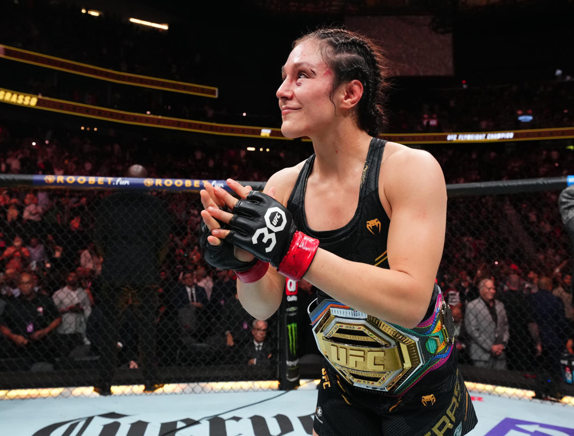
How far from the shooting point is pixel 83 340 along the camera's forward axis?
3.81 metres

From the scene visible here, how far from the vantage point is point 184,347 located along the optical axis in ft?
12.6

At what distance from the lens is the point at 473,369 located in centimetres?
349

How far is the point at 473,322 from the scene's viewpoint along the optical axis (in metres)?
4.09

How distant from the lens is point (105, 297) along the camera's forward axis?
3.27m

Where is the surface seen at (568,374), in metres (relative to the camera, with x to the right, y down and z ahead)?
(1.87, 1.04, 3.15)

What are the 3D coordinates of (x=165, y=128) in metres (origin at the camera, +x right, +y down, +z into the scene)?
(-2.79, -2.06, 10.85)

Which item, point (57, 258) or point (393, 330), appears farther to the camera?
point (57, 258)

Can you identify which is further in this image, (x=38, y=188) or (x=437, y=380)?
(x=38, y=188)

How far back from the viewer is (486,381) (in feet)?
10.9

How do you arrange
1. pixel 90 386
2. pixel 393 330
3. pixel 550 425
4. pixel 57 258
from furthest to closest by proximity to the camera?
pixel 57 258 → pixel 90 386 → pixel 550 425 → pixel 393 330

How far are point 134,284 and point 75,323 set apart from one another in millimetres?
945

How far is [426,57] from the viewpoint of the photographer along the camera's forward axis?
37.7 ft

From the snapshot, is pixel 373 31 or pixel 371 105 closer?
pixel 371 105

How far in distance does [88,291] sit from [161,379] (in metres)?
1.52

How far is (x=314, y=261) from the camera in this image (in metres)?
0.96

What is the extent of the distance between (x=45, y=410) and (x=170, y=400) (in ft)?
2.32

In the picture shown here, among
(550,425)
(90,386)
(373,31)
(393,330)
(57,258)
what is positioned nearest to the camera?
(393,330)

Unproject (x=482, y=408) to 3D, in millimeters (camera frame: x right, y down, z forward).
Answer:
(1177, 1147, 2850)

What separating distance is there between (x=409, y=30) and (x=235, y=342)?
391 inches

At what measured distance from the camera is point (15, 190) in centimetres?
638

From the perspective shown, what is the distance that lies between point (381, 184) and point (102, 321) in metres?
2.69

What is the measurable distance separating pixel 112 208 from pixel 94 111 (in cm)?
749
